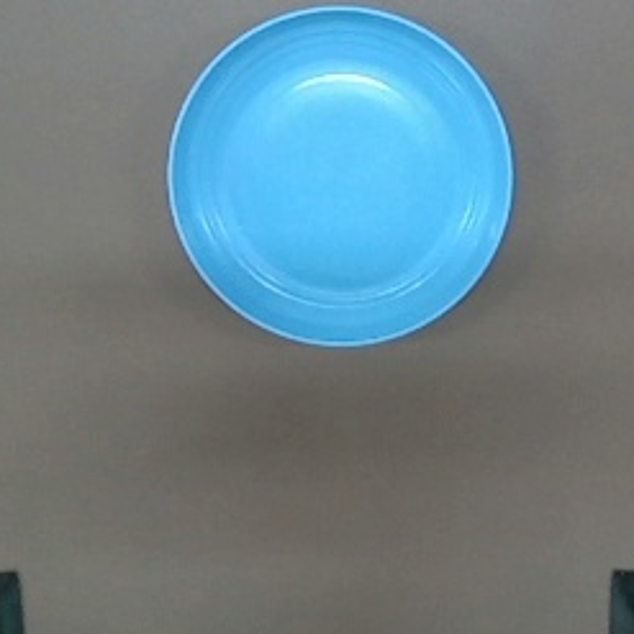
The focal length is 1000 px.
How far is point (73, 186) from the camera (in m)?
0.592
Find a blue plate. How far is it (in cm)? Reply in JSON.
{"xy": [337, 147], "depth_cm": 58.7}
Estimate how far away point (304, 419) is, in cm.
62.0
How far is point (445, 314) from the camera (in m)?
0.611
